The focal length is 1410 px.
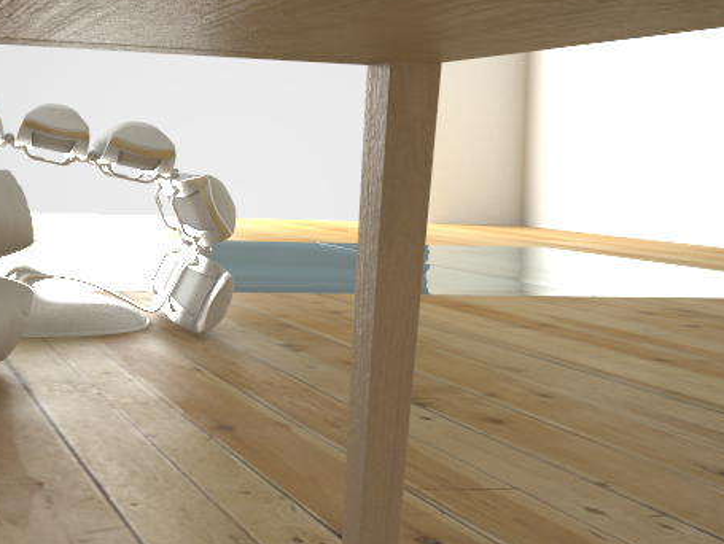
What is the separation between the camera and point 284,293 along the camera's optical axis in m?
3.61

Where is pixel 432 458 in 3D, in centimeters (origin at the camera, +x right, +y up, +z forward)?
(8, -21, 161)

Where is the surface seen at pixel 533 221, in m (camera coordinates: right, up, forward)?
(1.11, 0.33, 9.28)

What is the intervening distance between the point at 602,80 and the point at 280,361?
21.2 feet

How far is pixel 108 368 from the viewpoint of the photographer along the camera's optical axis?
2171 mm

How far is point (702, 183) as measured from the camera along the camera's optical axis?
24.6 feet

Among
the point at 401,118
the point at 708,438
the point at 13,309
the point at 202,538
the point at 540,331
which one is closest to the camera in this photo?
the point at 401,118

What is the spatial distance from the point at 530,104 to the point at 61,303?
275 inches

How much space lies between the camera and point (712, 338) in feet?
9.88

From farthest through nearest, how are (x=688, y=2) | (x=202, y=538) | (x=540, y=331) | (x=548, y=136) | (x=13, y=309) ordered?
(x=548, y=136), (x=540, y=331), (x=13, y=309), (x=202, y=538), (x=688, y=2)

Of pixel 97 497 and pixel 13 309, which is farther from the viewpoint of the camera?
pixel 13 309

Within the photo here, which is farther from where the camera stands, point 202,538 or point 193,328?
point 193,328

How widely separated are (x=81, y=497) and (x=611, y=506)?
51 cm

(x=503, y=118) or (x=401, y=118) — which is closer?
(x=401, y=118)

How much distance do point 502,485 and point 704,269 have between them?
13.3ft

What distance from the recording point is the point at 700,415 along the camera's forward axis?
2.00 metres

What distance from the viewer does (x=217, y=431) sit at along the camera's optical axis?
1.70 meters

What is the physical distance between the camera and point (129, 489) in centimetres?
138

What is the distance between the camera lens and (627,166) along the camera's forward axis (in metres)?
8.20

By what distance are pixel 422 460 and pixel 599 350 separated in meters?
1.16

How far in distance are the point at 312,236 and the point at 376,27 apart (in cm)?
611

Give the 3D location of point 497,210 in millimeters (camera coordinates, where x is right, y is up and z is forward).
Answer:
(881, 407, 9372)

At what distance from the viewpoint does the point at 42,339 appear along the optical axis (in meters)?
2.47
